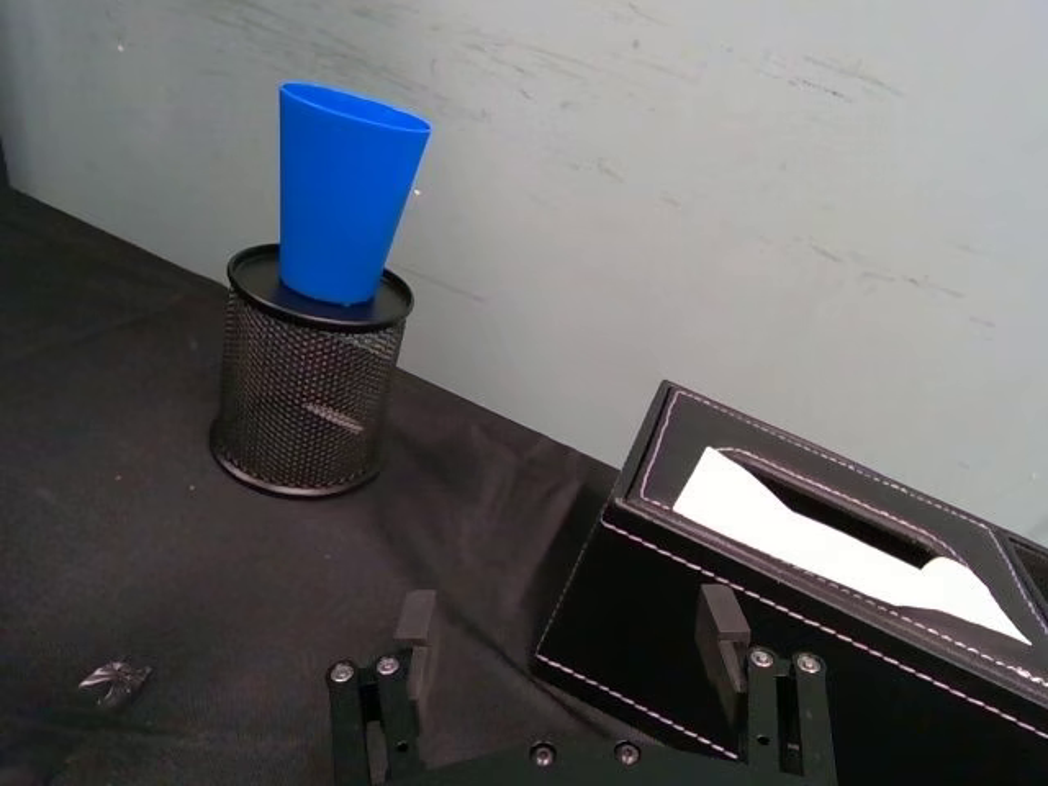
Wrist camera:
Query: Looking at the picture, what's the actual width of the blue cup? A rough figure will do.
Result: 5 cm
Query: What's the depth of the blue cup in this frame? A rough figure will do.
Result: 25 cm
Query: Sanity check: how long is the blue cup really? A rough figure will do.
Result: 9 cm
